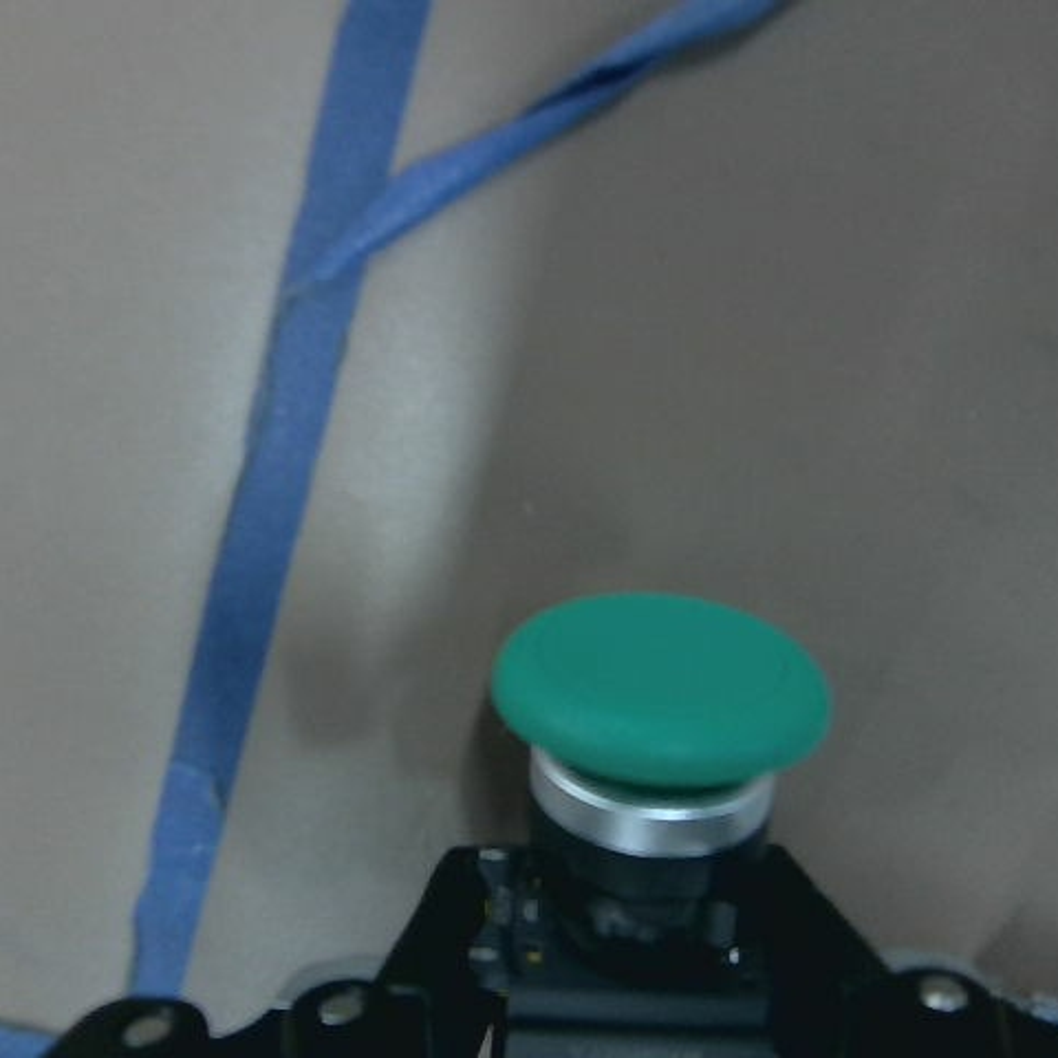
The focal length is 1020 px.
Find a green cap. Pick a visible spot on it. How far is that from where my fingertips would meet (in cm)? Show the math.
Where the fingertips would meet: at (612, 899), depth ≈ 16.0 cm
Green cap: at (666, 693), depth ≈ 12.1 cm
Forward = object depth - fingertip depth = 12.1 - 16.0 = -3.9 cm
Right of the fingertips ≈ 0.3 cm
Down from the fingertips ≈ -3.9 cm
Total distance = sqrt(forward^2 + right^2 + down^2) = sqrt((-3.9)^2 + 0.3^2 + (-3.9)^2) = 5.5 cm
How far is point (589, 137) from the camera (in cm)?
12.7
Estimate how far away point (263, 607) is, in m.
0.14
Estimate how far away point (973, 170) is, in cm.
12.9
